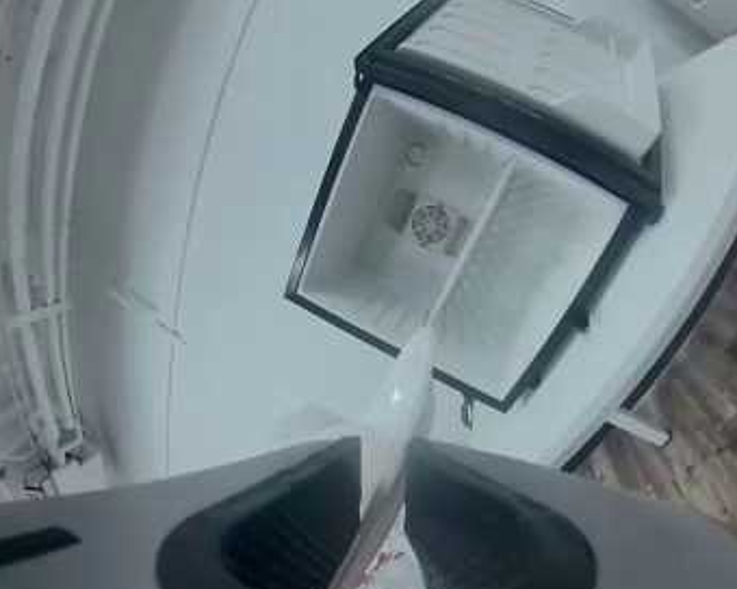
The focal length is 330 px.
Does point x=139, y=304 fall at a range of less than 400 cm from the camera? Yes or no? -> Yes.
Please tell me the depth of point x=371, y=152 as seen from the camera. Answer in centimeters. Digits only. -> 54
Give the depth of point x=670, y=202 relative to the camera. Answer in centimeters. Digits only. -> 34
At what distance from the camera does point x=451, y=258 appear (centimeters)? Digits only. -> 69
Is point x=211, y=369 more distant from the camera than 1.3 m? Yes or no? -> Yes.
